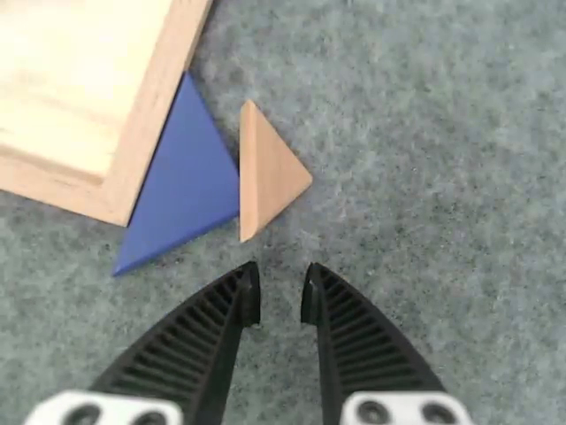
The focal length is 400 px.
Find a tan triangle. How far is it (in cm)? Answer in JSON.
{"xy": [264, 173], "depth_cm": 12.5}
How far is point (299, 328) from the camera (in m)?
0.14
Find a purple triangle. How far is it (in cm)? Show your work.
Location: (181, 181)
Opposite edges: (147, 172), (239, 205)
Size in the image = √((239 − 147)² + (205 − 172)²) = 98 px
Actual size ≈ 3.1 cm
Depth = focal length × actual size / size in the image = 400 × 3.1 / 98 = 12.7 cm
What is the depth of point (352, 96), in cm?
14.5
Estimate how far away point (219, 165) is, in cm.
12.9
